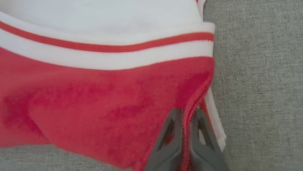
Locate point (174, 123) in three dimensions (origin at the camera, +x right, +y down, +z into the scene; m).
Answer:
(0.009, 0.015, 0.091)

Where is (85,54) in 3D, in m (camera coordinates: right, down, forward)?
(-0.032, -0.015, 0.124)

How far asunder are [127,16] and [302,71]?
0.309 ft

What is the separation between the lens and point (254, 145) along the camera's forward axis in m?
0.095

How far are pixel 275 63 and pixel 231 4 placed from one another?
43 mm

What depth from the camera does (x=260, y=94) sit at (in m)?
0.101

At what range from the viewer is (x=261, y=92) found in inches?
3.99

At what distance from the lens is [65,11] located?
0.144 m

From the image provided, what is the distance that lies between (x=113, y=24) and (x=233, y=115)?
7.9 cm

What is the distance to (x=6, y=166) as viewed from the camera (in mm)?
128

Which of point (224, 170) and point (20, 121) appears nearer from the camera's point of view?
point (224, 170)

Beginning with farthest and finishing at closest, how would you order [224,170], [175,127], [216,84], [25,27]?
[25,27] > [216,84] > [175,127] > [224,170]

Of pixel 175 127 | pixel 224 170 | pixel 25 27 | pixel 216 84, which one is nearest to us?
pixel 224 170

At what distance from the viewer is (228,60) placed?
4.42 inches

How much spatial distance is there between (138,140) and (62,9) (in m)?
0.092

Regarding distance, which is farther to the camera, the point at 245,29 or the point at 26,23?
the point at 26,23

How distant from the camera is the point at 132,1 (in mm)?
134

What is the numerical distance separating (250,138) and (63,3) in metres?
0.130

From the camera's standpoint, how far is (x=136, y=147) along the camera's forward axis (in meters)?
0.101

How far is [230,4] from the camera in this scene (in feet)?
0.409

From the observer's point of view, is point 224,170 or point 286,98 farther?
point 286,98

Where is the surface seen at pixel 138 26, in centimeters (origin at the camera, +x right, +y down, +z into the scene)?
(-0.7, -3.1, 12.5)
